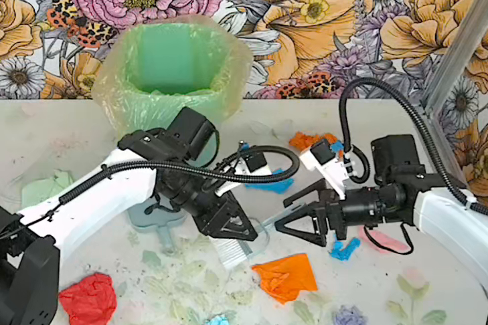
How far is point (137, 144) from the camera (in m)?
0.66
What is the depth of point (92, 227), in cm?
57.5
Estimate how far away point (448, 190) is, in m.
0.61
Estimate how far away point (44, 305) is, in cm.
52.2
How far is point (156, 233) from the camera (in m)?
1.00
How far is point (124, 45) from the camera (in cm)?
95.8
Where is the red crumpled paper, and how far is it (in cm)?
(90, 302), 88.7 cm
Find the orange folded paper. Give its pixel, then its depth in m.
(284, 279), 0.913 m
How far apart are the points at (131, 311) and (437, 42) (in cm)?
89.4
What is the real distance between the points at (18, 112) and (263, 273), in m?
0.68
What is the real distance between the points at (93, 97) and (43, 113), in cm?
37.6
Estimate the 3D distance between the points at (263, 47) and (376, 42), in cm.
25.7
